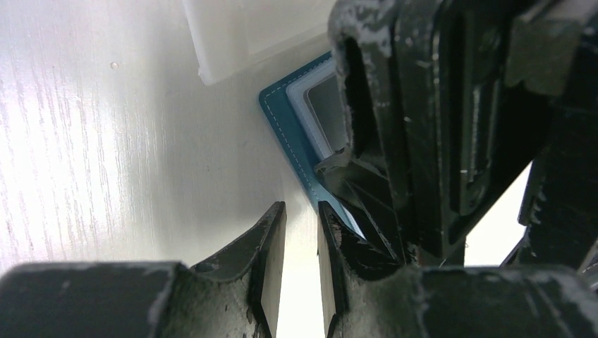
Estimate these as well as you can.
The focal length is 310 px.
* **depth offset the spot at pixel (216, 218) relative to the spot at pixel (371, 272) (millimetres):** 69
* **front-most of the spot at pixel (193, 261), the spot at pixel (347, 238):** spot at pixel (347, 238)
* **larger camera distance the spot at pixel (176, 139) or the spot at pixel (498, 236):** spot at pixel (498, 236)
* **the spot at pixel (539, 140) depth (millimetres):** 70
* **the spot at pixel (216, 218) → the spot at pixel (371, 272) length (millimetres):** 88
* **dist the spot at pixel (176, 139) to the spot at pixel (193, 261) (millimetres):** 55
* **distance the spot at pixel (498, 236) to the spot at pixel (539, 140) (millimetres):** 215
